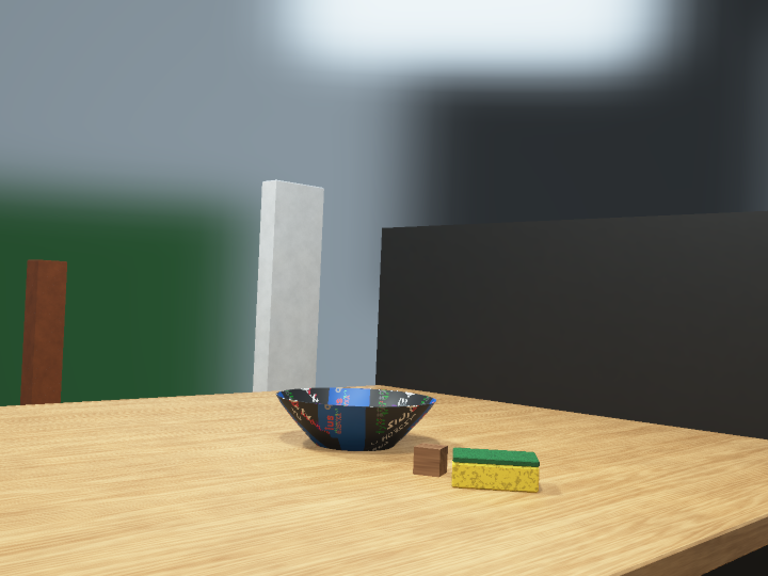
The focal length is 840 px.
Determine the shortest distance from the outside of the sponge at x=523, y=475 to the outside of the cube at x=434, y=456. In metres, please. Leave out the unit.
0.012
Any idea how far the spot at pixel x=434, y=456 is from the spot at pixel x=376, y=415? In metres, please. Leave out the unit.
0.116
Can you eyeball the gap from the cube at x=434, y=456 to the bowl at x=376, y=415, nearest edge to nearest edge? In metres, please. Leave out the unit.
0.072
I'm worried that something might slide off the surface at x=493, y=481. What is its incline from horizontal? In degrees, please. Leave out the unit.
90
